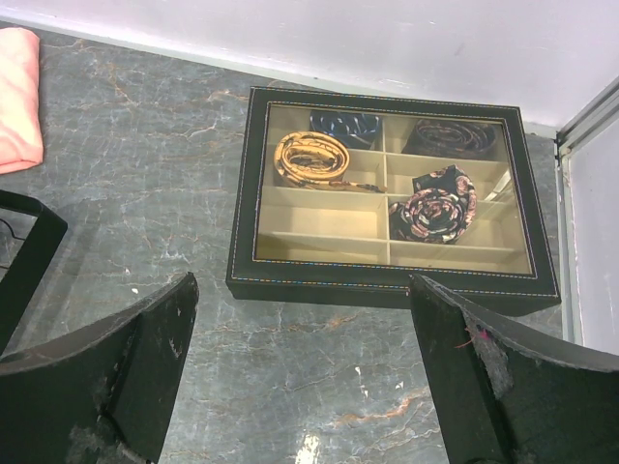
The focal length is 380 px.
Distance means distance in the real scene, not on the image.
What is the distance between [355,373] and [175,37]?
538 millimetres

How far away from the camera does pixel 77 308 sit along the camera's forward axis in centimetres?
42.0

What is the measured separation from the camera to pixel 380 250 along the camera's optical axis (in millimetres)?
405

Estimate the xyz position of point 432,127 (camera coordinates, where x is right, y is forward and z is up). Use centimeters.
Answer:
(15.4, 46.6, 13.1)

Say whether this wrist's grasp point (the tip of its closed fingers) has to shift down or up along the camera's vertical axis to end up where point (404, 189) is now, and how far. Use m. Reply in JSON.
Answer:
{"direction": "up", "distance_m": 0.070}

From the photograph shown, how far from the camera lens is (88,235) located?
0.454m

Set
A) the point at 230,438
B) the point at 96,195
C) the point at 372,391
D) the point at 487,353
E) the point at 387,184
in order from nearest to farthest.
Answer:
the point at 487,353
the point at 230,438
the point at 372,391
the point at 387,184
the point at 96,195

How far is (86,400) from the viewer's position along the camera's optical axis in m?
0.075

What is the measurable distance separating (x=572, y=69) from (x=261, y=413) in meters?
0.573

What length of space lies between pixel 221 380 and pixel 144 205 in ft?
0.766

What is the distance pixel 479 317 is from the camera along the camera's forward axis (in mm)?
98

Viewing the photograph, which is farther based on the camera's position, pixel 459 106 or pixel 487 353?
pixel 459 106

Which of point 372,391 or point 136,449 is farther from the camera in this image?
point 372,391

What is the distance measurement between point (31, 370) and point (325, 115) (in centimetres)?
43.2

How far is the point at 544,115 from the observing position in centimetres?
56.8

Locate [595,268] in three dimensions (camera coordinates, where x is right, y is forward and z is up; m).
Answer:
(0.367, 0.477, -0.045)

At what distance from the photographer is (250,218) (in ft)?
1.275

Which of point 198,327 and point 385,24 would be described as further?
point 385,24

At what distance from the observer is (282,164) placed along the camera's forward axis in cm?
42.3

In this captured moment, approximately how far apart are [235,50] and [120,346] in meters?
0.569

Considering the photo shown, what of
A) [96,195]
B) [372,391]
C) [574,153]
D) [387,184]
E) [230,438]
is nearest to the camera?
[230,438]

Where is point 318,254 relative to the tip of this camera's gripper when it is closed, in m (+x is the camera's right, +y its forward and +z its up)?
(0.013, 0.240, -0.002)

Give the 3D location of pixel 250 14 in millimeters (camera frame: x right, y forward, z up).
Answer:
(-78, 512, 297)

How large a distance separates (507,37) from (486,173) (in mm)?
182

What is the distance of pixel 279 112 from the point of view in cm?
45.0

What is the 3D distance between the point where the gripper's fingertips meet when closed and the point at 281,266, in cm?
22.6

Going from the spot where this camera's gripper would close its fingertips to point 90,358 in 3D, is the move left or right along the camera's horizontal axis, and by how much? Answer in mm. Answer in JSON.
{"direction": "left", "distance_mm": 43}
